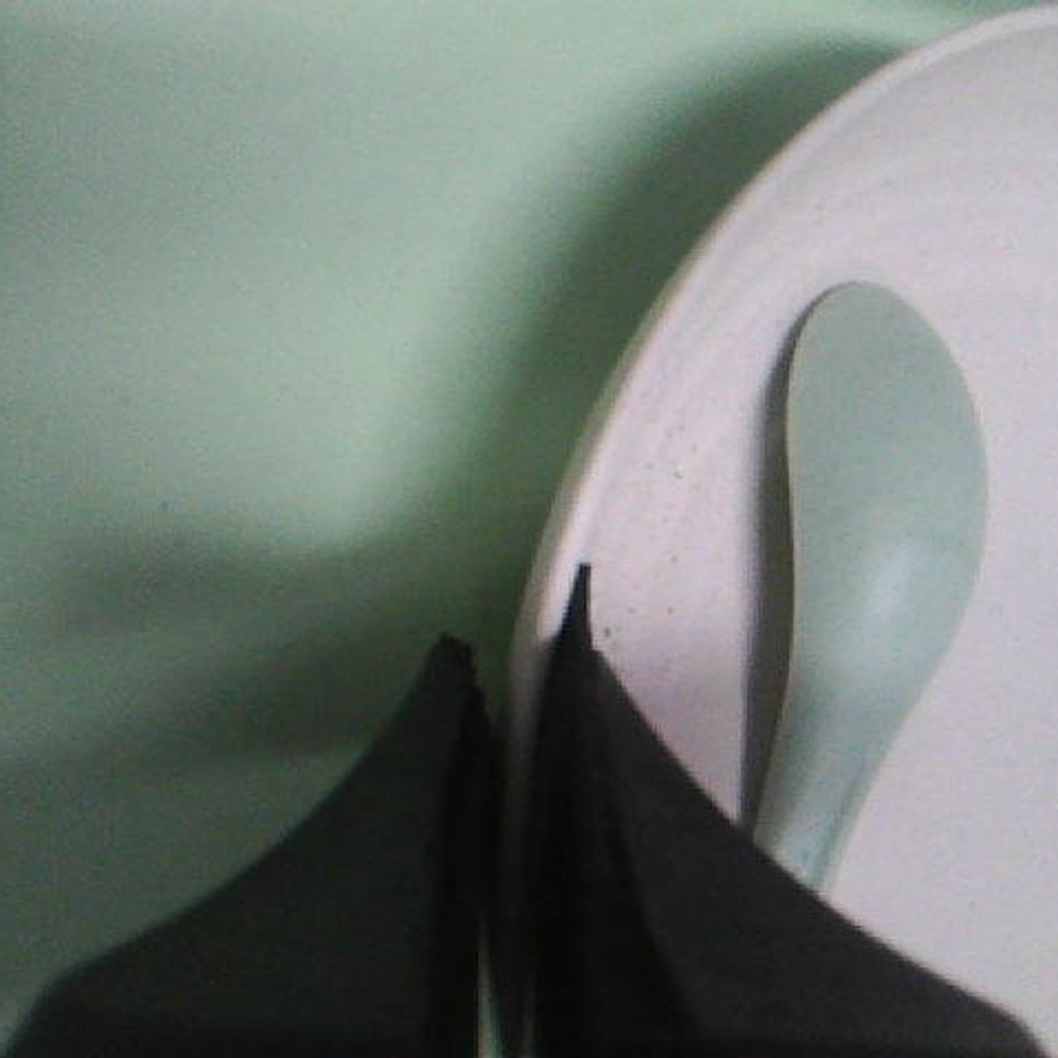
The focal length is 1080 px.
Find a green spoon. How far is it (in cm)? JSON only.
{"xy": [887, 472], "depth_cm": 15.8}
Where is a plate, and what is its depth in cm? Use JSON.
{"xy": [1023, 175], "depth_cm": 17.9}
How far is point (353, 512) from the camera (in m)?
0.13
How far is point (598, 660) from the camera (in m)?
0.11
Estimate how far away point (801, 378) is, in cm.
15.7
